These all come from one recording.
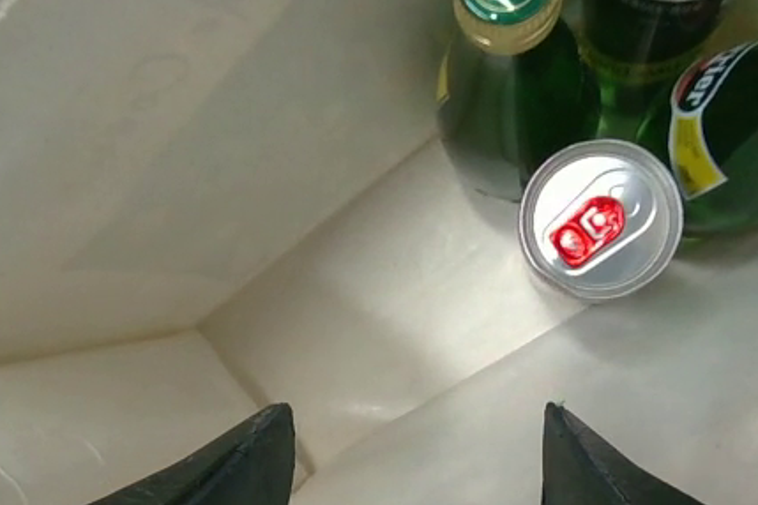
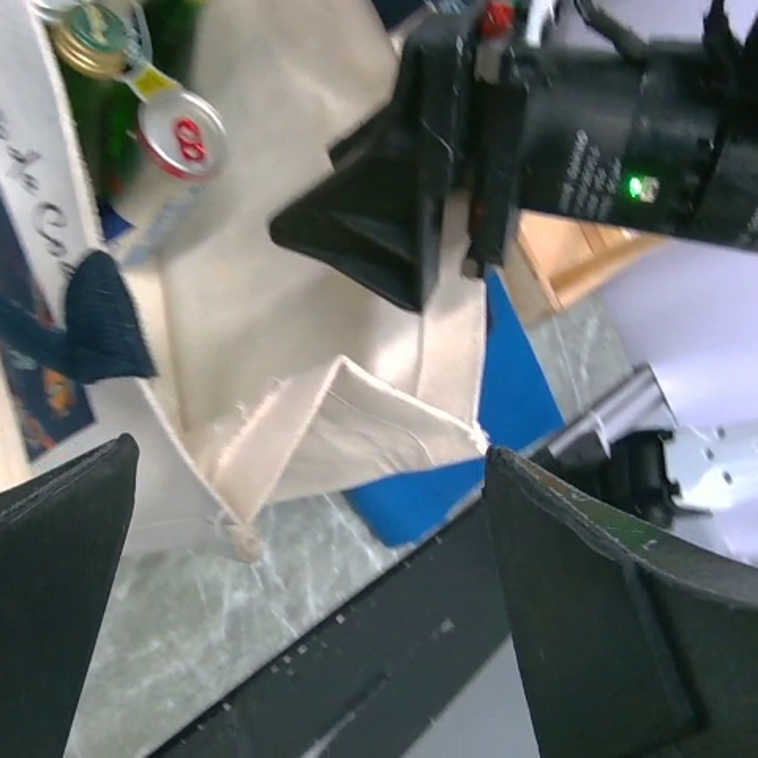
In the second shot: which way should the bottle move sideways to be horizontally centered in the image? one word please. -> Right
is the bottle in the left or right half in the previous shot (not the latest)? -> Right
